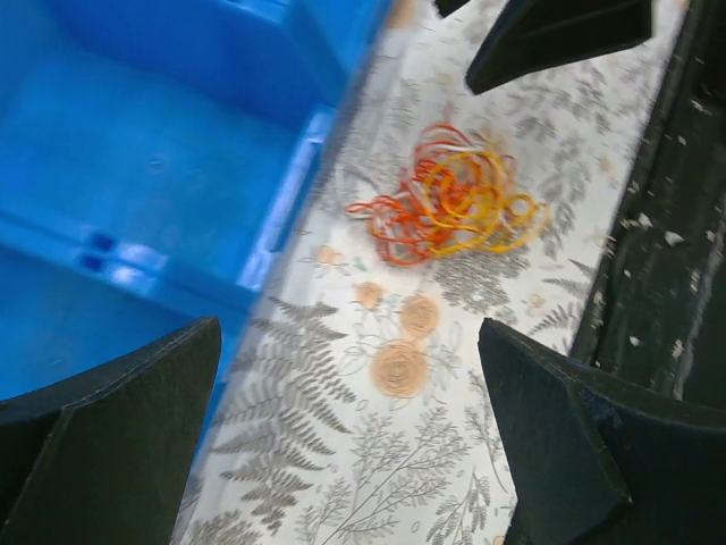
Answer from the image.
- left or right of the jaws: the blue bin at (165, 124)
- Left.
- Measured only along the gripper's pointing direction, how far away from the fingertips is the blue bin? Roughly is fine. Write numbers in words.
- Two hundred twelve millimetres.
